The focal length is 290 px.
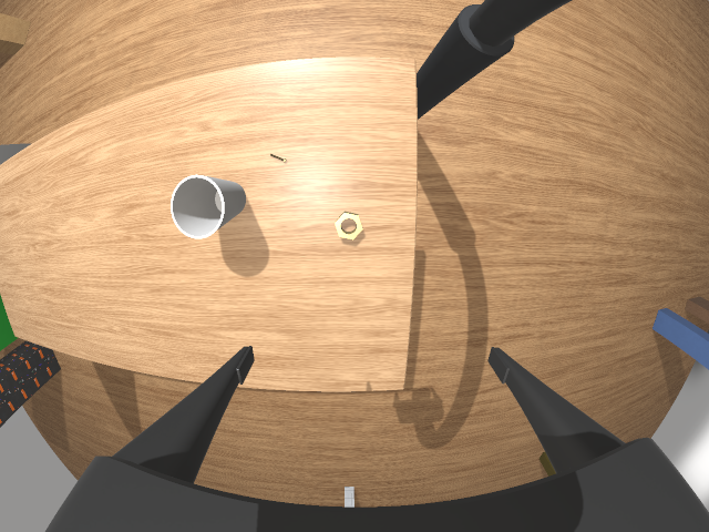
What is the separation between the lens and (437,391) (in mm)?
1433

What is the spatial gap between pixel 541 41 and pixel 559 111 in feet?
1.200

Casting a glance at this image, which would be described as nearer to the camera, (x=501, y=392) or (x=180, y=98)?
(x=180, y=98)

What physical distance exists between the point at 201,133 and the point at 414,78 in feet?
0.992

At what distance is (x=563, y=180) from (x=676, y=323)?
1.610m

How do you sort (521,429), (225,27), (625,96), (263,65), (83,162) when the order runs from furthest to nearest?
(521,429)
(625,96)
(225,27)
(83,162)
(263,65)

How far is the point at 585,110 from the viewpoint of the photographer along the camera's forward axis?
3.229 feet

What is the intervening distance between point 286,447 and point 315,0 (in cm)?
238.7

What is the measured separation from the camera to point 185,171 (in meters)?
0.355

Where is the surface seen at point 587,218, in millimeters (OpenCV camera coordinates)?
(1206, -244, 1154)

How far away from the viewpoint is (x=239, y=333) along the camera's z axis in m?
0.433

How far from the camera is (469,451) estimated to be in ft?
5.352

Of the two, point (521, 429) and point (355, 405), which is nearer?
point (355, 405)

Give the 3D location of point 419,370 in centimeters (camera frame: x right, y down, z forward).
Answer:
(32.8, 52.9, 138.3)

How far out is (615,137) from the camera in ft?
3.333

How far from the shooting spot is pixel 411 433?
5.040ft

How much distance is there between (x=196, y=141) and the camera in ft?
1.125
